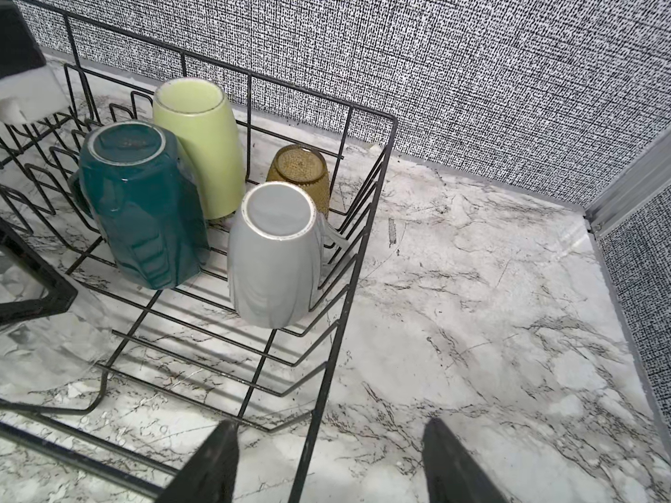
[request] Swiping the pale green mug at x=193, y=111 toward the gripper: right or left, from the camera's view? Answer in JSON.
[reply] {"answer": "right"}
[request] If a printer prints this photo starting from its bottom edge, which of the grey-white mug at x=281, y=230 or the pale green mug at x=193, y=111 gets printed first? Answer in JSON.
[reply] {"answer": "the grey-white mug"}
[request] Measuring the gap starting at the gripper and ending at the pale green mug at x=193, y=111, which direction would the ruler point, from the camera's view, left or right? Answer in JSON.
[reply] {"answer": "left"}
